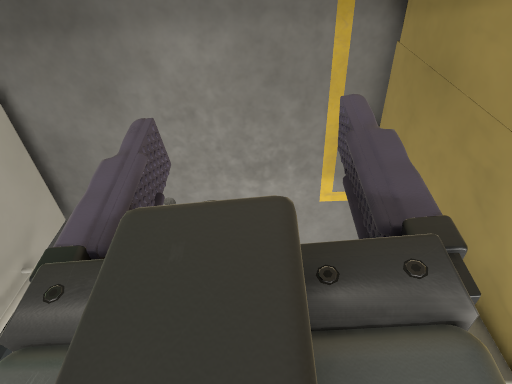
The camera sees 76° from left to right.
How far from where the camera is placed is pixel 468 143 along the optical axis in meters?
0.64

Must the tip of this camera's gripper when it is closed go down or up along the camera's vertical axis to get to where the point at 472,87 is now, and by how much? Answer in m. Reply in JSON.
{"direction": "up", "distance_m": 0.168}

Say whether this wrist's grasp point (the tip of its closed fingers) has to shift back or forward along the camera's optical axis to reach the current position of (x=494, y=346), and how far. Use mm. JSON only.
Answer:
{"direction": "forward", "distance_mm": 415}

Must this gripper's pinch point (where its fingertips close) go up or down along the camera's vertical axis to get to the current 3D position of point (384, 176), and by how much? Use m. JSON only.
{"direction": "down", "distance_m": 0.023}

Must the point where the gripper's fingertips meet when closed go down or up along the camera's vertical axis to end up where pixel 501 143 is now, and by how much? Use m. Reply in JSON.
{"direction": "up", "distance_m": 0.052}

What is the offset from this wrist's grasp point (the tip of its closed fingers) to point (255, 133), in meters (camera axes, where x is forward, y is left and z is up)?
(1.054, -0.002, 0.187)

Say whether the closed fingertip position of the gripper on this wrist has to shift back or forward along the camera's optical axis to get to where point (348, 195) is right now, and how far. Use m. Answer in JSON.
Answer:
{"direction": "back", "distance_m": 0.025}

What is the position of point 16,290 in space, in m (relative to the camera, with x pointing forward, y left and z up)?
(1.132, 0.825, -0.339)

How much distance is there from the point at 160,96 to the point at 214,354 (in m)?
1.18

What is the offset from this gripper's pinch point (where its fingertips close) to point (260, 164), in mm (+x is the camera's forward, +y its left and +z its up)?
(1140, -21, 80)

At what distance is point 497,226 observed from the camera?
563 millimetres

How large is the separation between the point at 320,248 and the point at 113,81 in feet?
3.91

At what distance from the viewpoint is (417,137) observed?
84.7cm

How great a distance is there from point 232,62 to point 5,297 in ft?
3.52

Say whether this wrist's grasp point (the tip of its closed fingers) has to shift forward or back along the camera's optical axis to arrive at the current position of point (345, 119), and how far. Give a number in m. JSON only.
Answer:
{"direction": "back", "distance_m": 0.021}

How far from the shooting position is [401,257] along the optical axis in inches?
2.73

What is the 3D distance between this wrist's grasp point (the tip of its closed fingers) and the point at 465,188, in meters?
0.65

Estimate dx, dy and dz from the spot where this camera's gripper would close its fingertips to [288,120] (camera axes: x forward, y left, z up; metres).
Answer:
(1.021, -0.120, 0.228)

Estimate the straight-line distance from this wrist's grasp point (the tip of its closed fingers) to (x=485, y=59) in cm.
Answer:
62.1

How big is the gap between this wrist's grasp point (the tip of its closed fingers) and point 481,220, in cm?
61.9
